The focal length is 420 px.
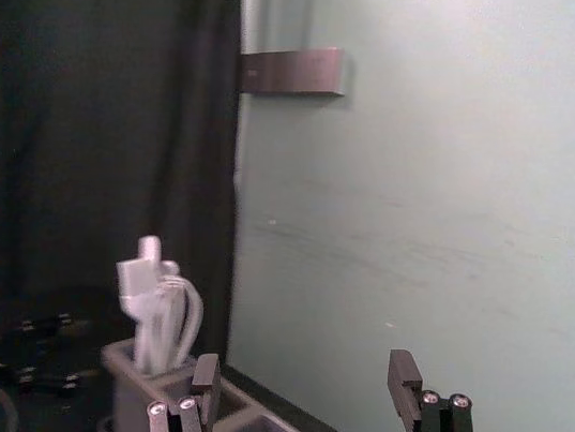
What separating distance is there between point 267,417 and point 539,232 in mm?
550

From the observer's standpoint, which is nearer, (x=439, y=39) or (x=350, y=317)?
(x=439, y=39)

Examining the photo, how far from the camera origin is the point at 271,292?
3.335 ft

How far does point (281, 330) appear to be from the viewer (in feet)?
3.303

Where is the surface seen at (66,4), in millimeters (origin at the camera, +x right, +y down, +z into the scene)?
(-410, -392, 759)

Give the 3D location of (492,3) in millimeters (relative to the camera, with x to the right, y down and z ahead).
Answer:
(328, -341, 675)

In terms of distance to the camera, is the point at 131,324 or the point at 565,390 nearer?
the point at 565,390

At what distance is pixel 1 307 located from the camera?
30.63 inches

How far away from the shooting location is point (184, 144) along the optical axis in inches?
38.11

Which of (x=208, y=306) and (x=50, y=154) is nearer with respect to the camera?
(x=50, y=154)

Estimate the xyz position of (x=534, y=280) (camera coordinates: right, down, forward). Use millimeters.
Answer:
(391, 102, 675)

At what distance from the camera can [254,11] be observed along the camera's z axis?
0.955 m

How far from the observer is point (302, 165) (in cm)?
93.0

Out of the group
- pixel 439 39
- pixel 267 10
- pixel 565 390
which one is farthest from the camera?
pixel 267 10

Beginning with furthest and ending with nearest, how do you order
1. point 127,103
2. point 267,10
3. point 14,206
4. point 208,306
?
point 208,306, point 267,10, point 127,103, point 14,206

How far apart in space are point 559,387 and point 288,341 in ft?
1.755

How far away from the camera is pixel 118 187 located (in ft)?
2.976

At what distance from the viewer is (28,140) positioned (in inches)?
30.45

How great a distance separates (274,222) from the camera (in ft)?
3.255

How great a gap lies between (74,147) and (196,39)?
13.96 inches

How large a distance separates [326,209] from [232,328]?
435 millimetres

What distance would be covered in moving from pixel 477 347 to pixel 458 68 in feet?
1.575

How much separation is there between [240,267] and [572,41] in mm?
803
